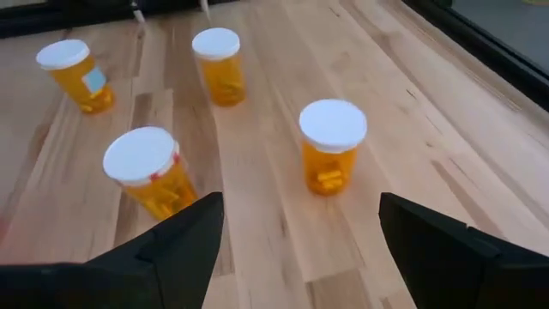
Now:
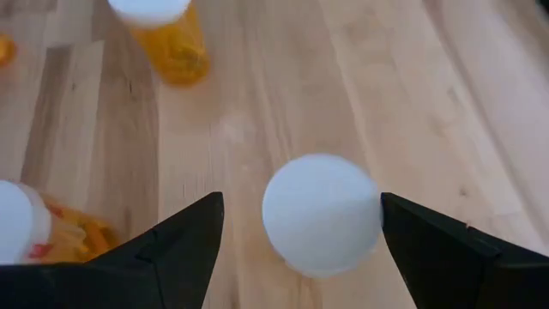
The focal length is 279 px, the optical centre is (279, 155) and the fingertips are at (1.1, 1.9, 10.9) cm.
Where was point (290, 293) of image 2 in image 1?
[320, 213]
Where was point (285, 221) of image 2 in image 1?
[319, 132]
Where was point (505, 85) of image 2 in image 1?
[444, 84]
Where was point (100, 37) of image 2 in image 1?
[170, 86]
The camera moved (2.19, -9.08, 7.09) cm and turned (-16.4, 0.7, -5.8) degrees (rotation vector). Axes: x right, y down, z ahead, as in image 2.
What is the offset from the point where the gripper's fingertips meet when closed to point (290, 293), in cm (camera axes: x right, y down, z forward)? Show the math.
Same point in image 1: (320, 213)
Lens distortion: small
Without the rotation = (320, 213) rotated by (16.4, -0.7, 5.8) degrees = (314, 136)
Shift in y = 136 - 293 = -157 px
Pixels from centre = 136 - 155 = -19 px
Depth = (focal length × move down - pixels from centre × move ahead) / shift = (279 × (-9.08) - (-19) × 7.09) / (-157) = (-2533.32 - (-134.71)) / (-157) = -2398.61 / (-157) = 15.3 cm
Right of the camera = (x - centre x) × depth / focal length = (290 - 279) × 15.3 / 279 = 0.6 cm
Down from the camera = (y - centre y) × depth / focal length = (293 - 155) × 15.3 / 279 = 7.6 cm
Offset = (right, down, depth) - fingertips = (0.6, 7.6, 15.3) - (1.1, 1.9, 10.9) = (-0.5, 5.7, 4.4) cm
Would closing now pinch that exact spot? no
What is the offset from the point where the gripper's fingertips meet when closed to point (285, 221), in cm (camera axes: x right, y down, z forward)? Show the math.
Same point in image 1: (319, 132)
Lens distortion: small
Without the rotation = (319, 132) rotated by (16.4, -0.7, 5.8) degrees = (325, 52)
Shift in y = 52 - 221 = -169 px
Pixels from centre = 52 - 155 = -103 px
Depth = (focal length × move down - pixels from centre × move ahead) / shift = (279 × (-9.08) - (-103) × 7.09) / (-169) = (-2533.32 - (-730.27)) / (-169) = -1803.05 / (-169) = 10.7 cm
Right of the camera = (x - centre x) × depth / focal length = (285 - 279) × 10.7 / 279 = 0.2 cm
Down from the camera = (y - centre y) × depth / focal length = (221 - 155) × 10.7 / 279 = 2.5 cm
Offset = (right, down, depth) - fingertips = (0.2, 2.5, 10.7) - (1.1, 1.9, 10.9) = (-0.9, 0.6, -0.2) cm
Would closing now pinch that exact spot? yes
